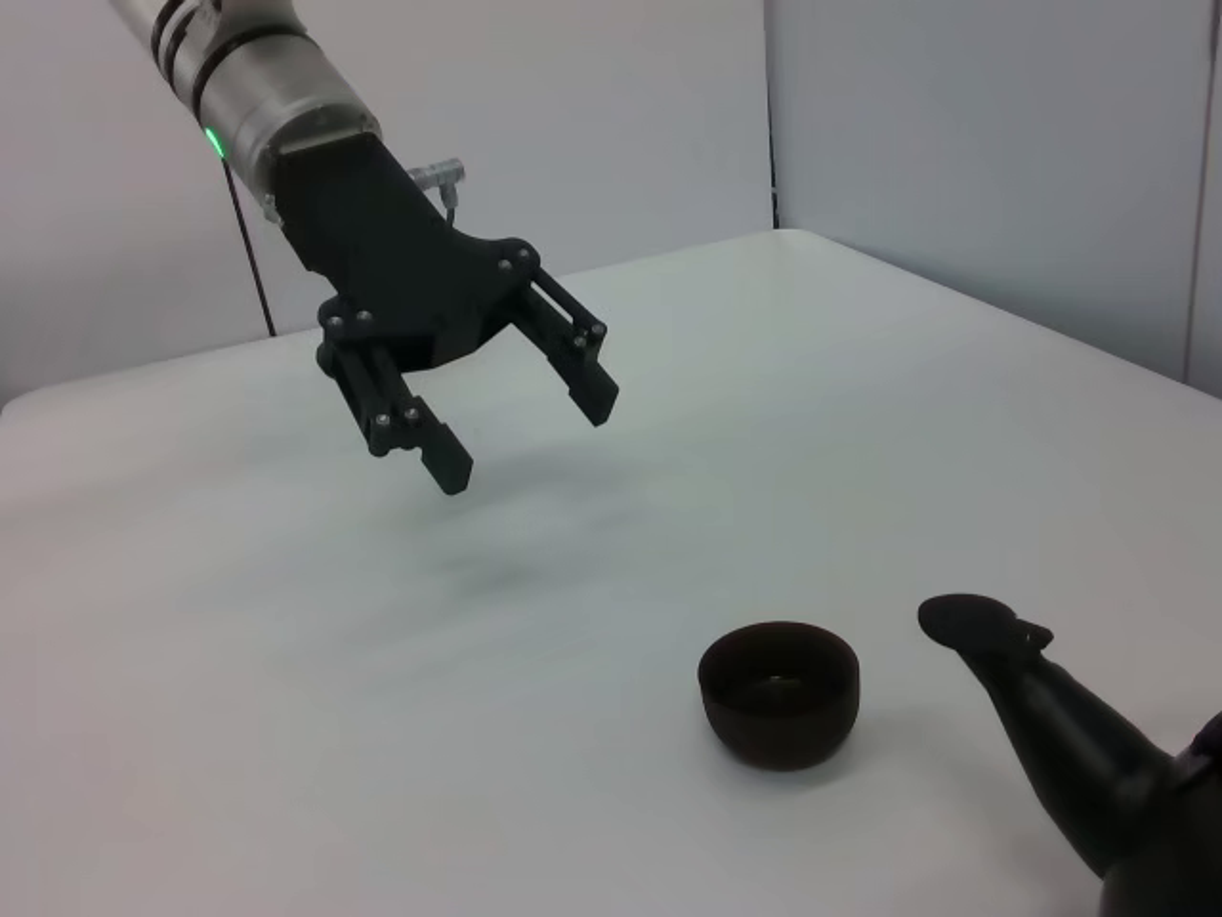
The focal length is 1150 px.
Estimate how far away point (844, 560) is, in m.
0.47
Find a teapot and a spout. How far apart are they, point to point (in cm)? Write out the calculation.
Teapot: pixel (1138, 810), depth ~ 26.8 cm
Spout: pixel (1096, 772), depth ~ 27.7 cm
Gap in the image plane ~ 0.8 cm
Depth gap = 27.7 - 26.8 = 0.9 cm
Distance = sqrt(gap in the image plane**2 + depth gap**2) = sqrt(0.8**2 + 0.9**2) = 1.2 cm
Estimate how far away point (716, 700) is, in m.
0.37
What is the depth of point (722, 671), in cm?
38.7
